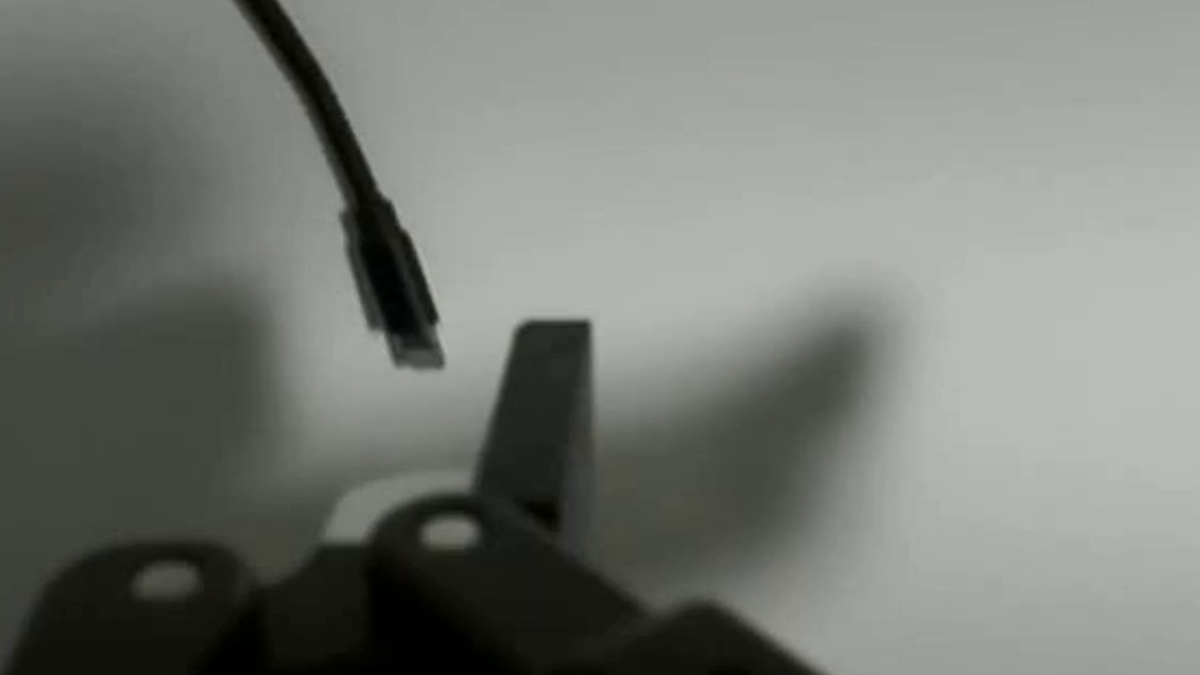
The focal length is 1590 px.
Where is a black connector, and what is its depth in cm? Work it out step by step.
Position in the image: (380, 248)
Edge pixels: (365, 203), (419, 367)
Size in pixels = sqrt((419 - 365)^2 + (367 - 203)^2) = 173 px
True size ≈ 2.6 cm
Distance = focal length * true size / size in pixels = 1590 * 2.6 / 173 = 23.9 cm
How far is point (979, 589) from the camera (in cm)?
27.3
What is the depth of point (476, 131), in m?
0.229
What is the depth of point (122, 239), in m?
0.228
